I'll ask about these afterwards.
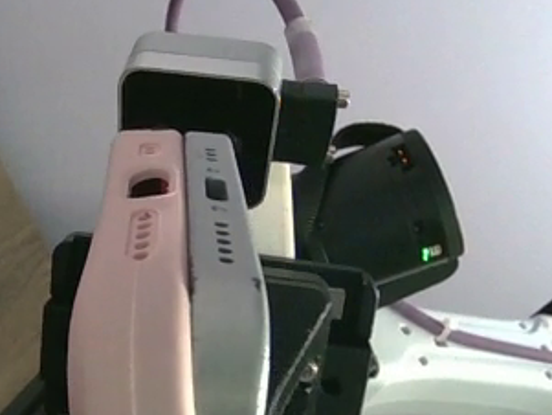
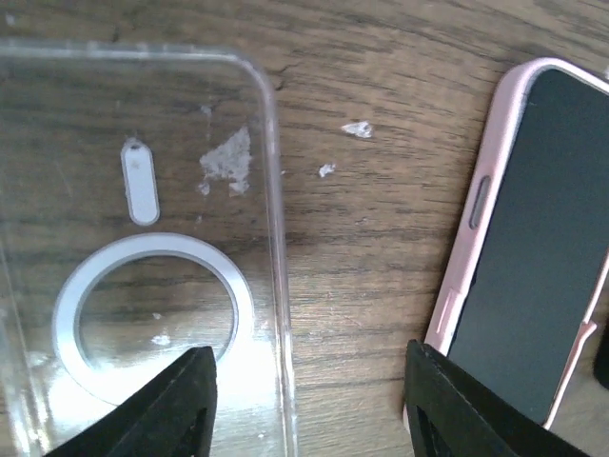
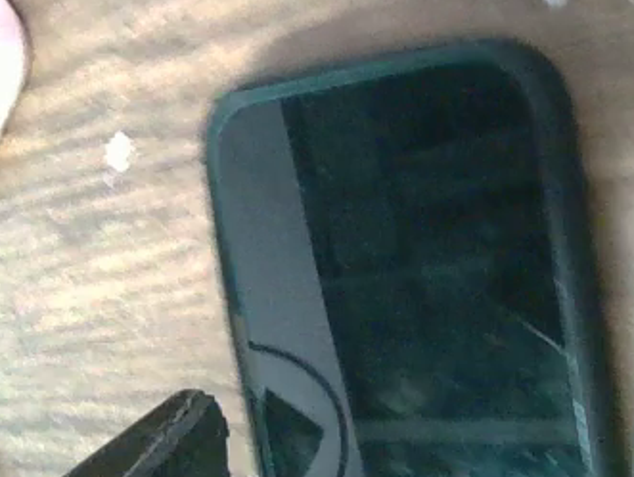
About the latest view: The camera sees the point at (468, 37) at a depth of 12.2 cm.
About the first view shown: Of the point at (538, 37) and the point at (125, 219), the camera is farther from the point at (538, 37).
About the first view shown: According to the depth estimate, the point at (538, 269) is 76.5 cm from the camera.
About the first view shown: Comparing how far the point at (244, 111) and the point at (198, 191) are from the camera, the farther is the point at (244, 111).
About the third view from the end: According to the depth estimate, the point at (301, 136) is 20.5 cm from the camera.
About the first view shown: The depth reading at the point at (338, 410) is 23.1 cm.
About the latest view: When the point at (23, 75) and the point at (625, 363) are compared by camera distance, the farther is the point at (23, 75).
